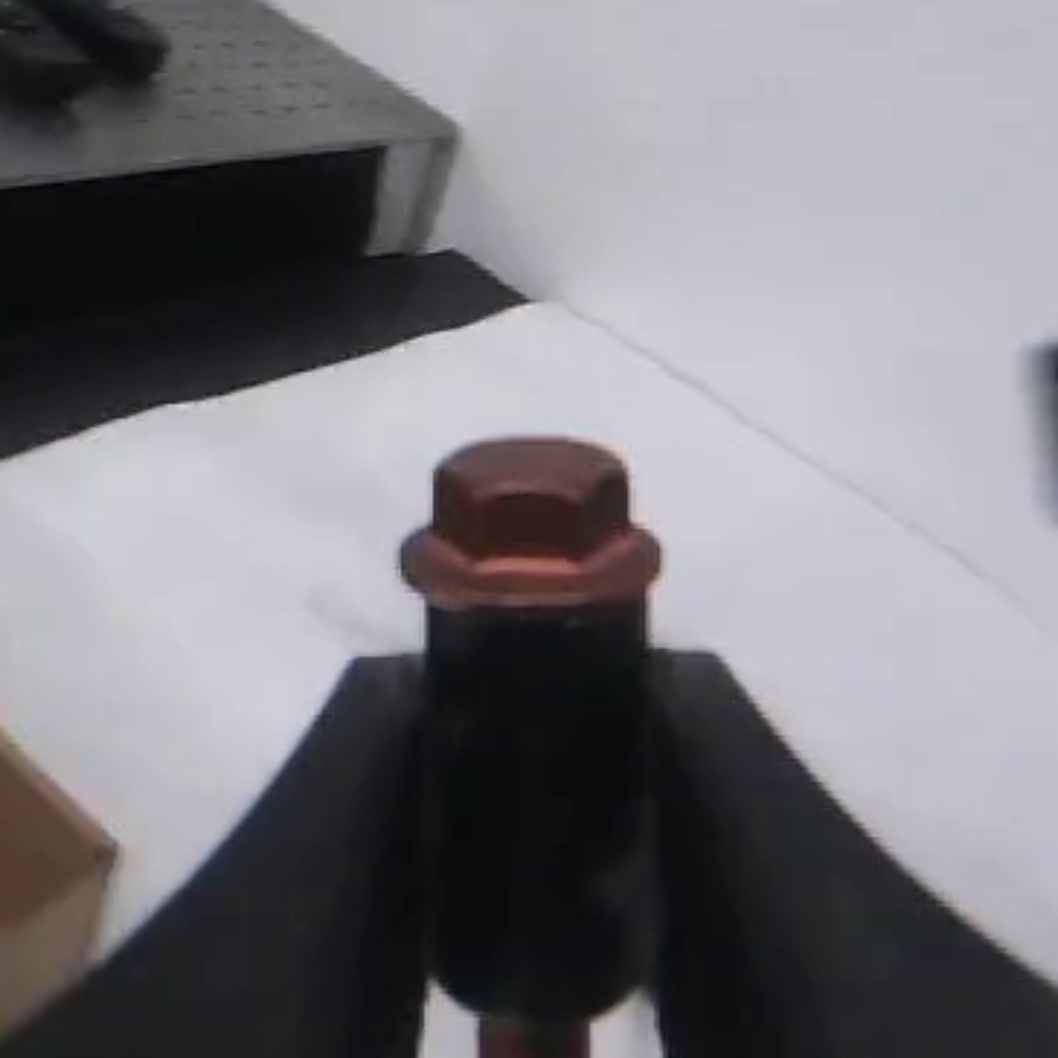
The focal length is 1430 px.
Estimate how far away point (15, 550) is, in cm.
46.2
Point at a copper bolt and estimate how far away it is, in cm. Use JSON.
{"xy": [530, 527], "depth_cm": 10.2}
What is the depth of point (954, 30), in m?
0.599
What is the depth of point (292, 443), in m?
0.569
